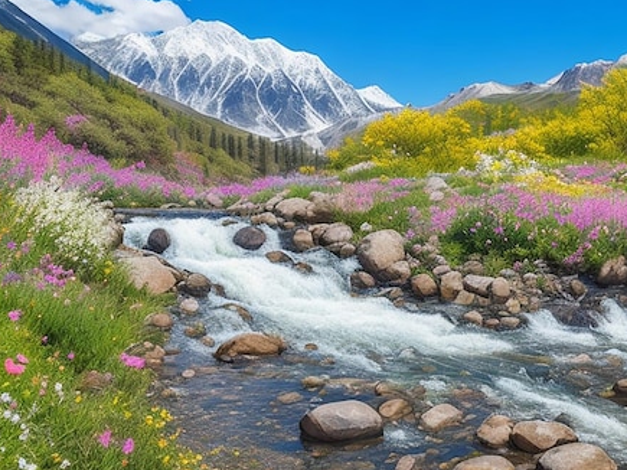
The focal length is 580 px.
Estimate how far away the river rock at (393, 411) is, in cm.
596.5
